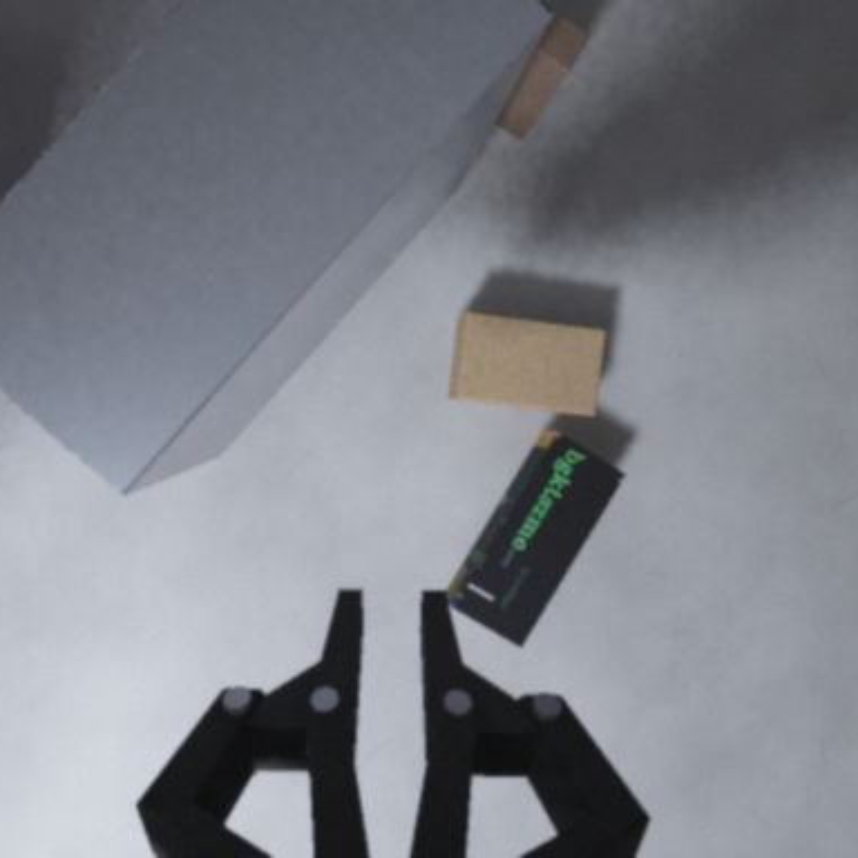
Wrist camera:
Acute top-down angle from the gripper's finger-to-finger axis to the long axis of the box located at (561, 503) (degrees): 59 deg
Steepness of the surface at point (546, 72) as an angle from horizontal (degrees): 89 deg
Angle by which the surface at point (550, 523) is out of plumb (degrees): 90 deg
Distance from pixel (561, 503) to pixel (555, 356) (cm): 5.6 cm
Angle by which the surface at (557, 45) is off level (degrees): 1 deg
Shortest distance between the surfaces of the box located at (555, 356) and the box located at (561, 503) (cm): 0.8 cm
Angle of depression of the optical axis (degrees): 81 deg
